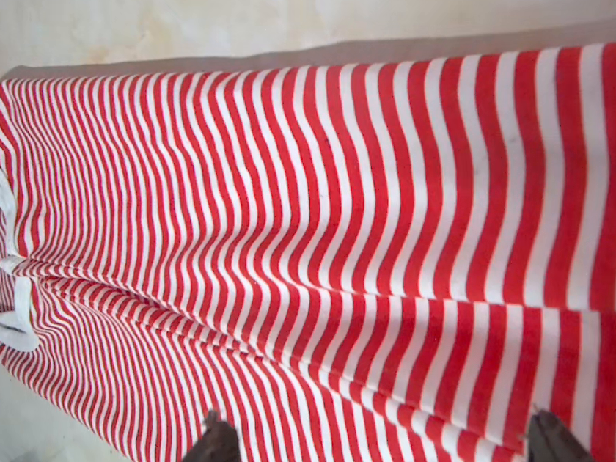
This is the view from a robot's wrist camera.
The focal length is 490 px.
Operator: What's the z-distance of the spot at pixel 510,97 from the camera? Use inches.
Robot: 4.3
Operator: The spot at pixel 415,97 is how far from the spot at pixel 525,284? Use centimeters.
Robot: 5.3
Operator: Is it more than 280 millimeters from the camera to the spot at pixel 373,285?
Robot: nope
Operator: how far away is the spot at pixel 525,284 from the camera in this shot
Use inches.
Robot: 4.5
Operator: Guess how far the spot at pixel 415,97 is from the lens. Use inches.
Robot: 5.0
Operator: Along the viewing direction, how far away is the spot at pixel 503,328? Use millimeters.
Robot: 128
